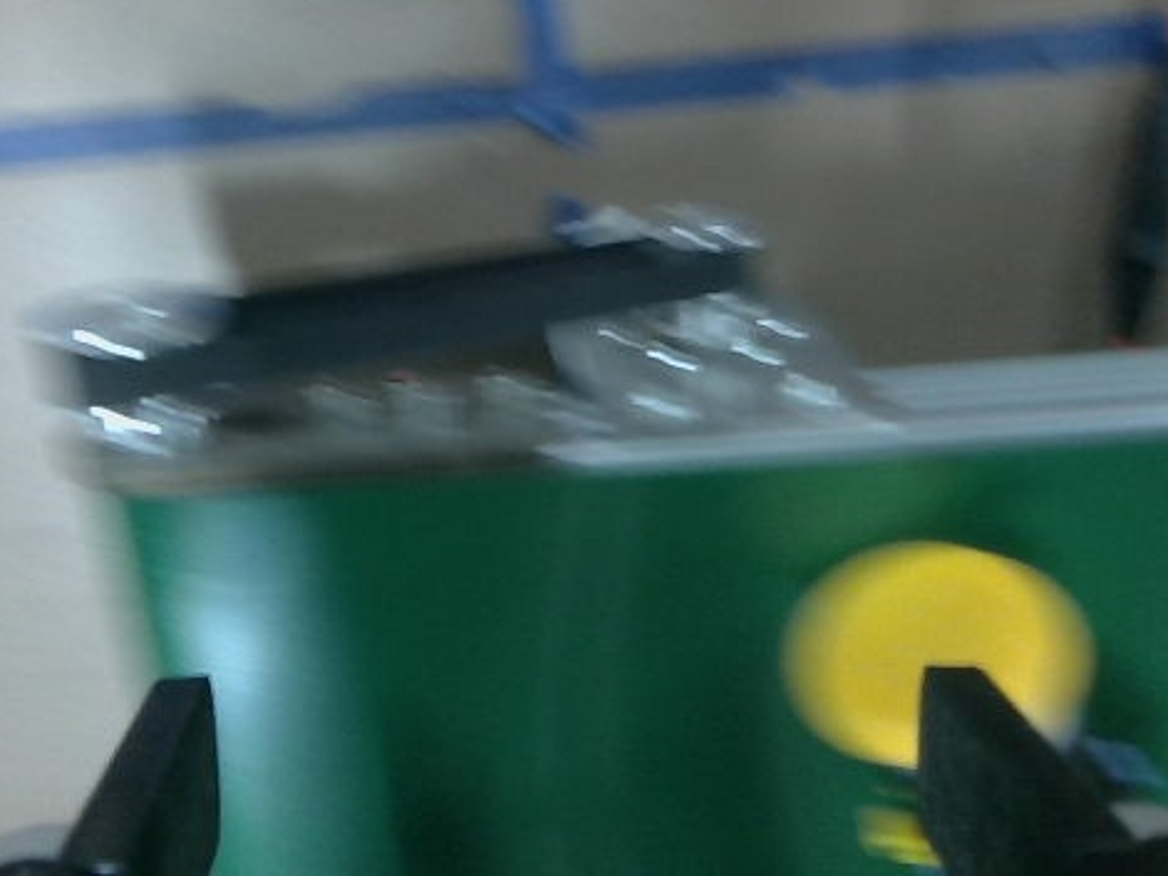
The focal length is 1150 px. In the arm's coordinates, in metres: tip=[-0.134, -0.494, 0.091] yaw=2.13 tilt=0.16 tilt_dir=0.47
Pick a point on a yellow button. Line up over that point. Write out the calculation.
Yellow button: at (911, 604)
Spot straight below the gripper: (547, 585)
Offset right in the image ≈ 0.060 m
Offset up in the image ≈ -0.004 m
Image right, in the arm's axes = (cos(yaw), sin(yaw)) = (cos(2.13), sin(2.13)) = (-0.531, 0.848)
Image up, in the arm's axes = (-sin(yaw), cos(yaw)) = (-0.848, -0.531)
Move = offset right * image right + offset up * image up = 0.060 * (-0.531, 0.848) + (-0.004) * (-0.848, -0.531) = (-0.028, 0.053) m
New position = tip + move = (-0.134, -0.494) + (-0.028, 0.053) = (-0.162, -0.441) m
Length of the move = sqrt((-0.028)^2 + 0.053^2) = 0.060 m
Already lined up (within 0.02 m)? 0.060 >= 0.02, so no
